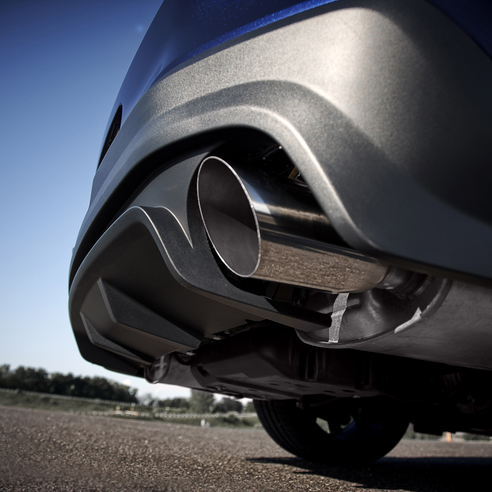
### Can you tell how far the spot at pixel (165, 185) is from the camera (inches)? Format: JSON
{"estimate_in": 18.5}

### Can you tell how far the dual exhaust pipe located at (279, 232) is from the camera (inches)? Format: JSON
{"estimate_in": 15.9}

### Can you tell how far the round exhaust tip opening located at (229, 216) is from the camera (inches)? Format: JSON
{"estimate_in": 17.9}

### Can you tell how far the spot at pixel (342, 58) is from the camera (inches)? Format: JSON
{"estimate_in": 15.0}

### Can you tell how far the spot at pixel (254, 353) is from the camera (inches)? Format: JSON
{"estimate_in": 25.2}

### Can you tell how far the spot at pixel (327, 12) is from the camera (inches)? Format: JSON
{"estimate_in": 15.3}

